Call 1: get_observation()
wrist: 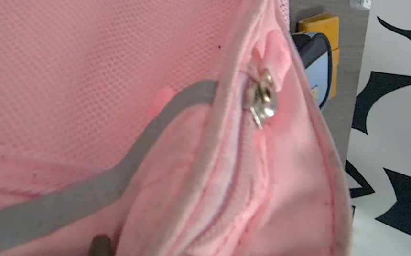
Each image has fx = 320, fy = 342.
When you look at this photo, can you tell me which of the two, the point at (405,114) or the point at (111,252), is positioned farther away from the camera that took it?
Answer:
the point at (405,114)
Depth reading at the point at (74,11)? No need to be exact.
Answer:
110 mm
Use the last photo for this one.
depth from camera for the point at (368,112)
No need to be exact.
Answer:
722 mm
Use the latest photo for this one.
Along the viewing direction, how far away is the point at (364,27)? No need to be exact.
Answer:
624 mm
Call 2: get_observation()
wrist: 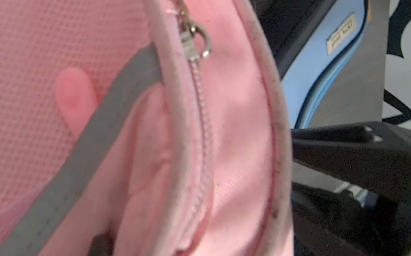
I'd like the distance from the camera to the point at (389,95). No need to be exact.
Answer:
719 mm
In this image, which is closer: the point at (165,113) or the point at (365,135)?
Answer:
the point at (165,113)
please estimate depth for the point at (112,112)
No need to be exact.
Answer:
97 mm
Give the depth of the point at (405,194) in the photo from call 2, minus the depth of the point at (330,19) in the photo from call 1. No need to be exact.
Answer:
-303 mm
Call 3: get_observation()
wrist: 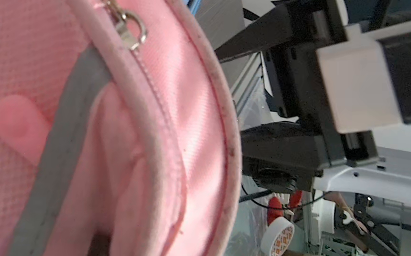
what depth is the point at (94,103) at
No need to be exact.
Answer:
86 mm
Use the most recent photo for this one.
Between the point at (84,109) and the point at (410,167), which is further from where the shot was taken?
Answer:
the point at (410,167)
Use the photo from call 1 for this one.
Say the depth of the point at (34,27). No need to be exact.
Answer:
100 mm
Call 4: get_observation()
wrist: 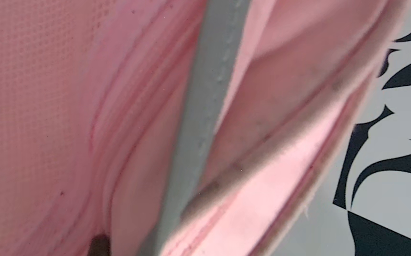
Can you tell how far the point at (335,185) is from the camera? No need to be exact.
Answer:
791 mm
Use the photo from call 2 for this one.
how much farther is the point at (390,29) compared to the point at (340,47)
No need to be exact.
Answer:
289 mm
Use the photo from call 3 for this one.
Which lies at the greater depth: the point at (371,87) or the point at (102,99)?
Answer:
the point at (371,87)
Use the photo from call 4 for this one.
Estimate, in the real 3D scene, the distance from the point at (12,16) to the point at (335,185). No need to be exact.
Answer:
792 mm
